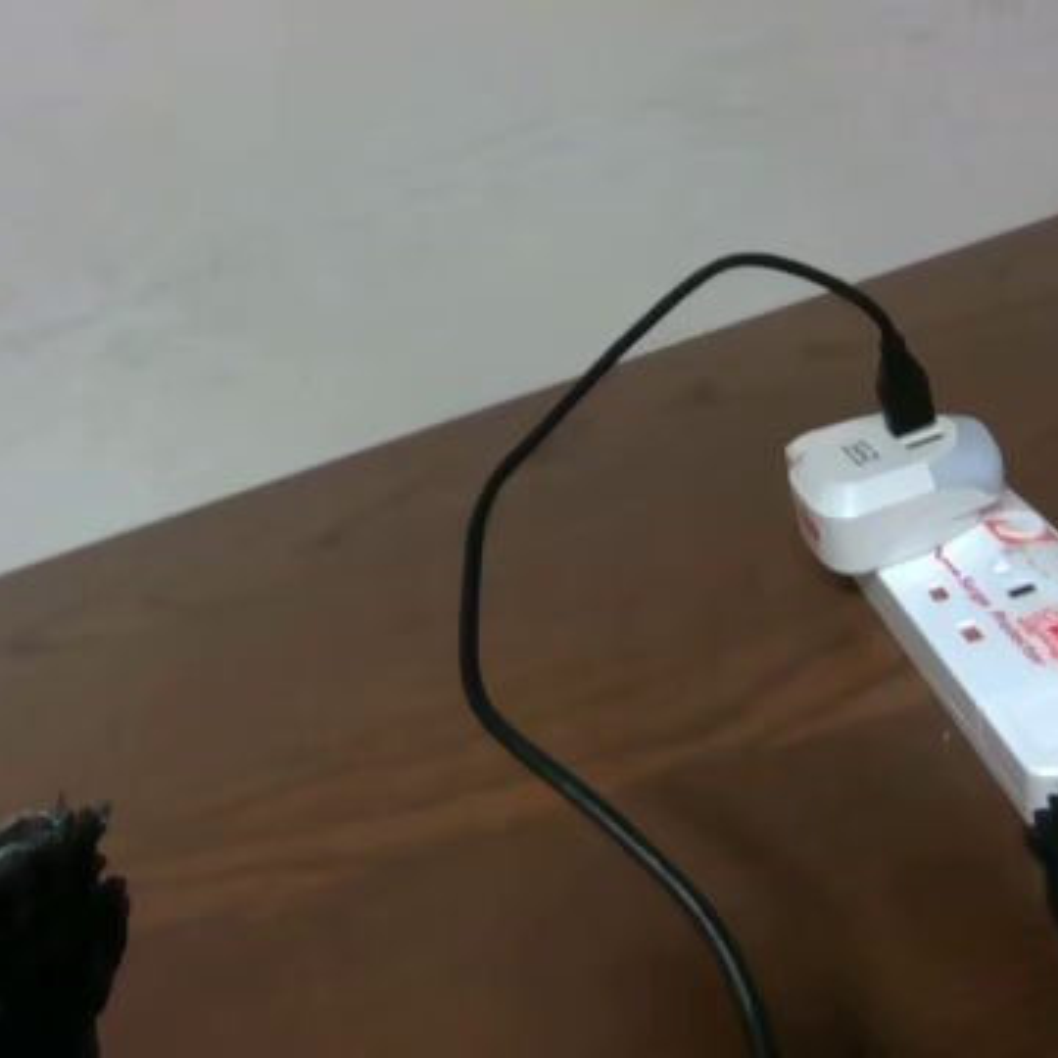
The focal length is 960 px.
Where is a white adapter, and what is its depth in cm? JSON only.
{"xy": [894, 495], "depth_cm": 32.1}
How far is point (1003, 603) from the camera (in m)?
0.301
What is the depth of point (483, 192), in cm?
55.7
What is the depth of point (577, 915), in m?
0.288
